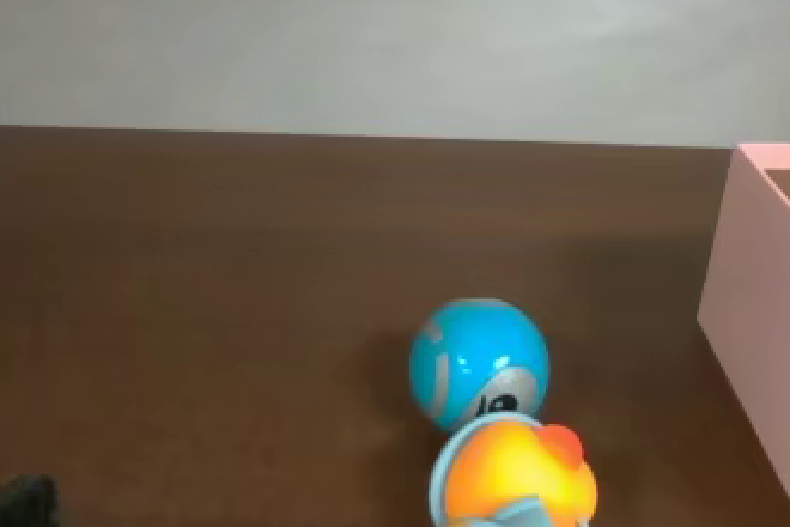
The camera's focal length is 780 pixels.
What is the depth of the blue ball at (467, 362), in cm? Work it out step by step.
Actual span ≈ 5.8 cm
Edges: (411, 373), (548, 348)
Apparent span = √((548 - 411)² + (373 - 348)²) = 139 px
Depth = focal length · actual span / apparent span = 780 · 5.8 / 139 = 32.5 cm
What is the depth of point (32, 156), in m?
0.60
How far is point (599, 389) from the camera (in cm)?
37.2
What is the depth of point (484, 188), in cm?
55.8
